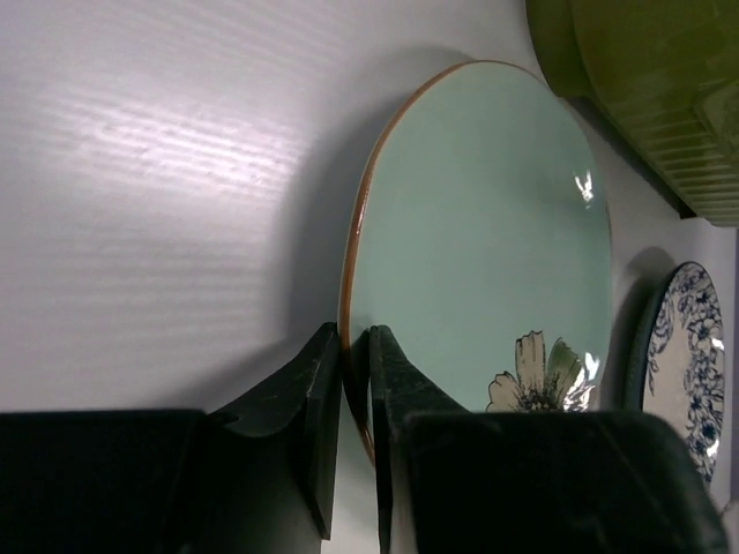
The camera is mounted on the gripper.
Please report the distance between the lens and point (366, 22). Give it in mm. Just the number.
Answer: 164
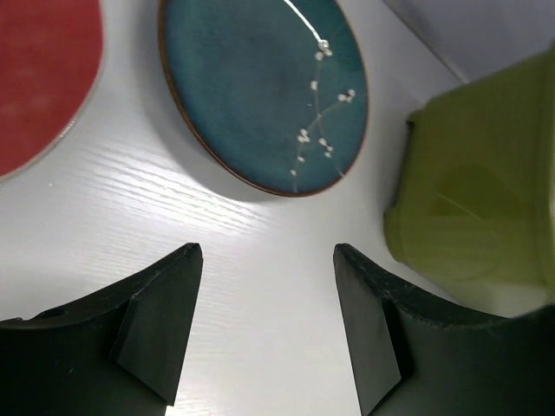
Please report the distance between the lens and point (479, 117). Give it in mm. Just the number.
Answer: 339
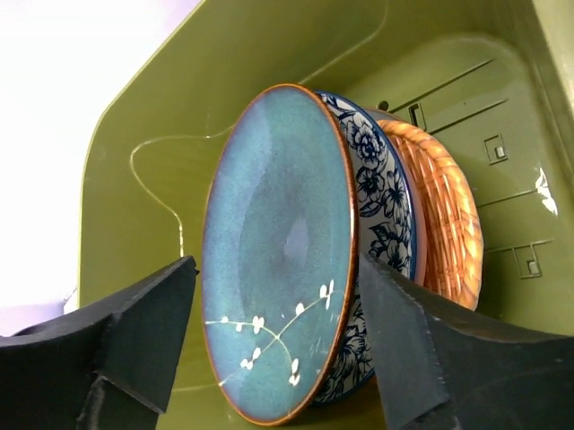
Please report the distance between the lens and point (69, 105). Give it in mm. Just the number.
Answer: 458
